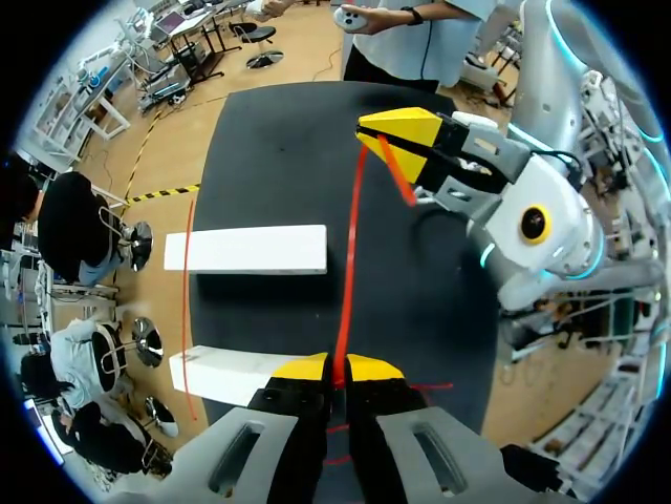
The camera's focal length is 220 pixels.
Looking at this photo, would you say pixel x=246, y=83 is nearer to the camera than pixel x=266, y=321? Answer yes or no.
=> No.
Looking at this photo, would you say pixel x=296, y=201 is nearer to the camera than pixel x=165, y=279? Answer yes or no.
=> Yes.
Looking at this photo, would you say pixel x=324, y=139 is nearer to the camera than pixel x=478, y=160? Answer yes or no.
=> No.
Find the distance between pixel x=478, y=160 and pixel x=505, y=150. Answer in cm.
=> 2.6 centimeters.
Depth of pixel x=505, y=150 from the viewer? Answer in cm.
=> 11.2 centimeters.
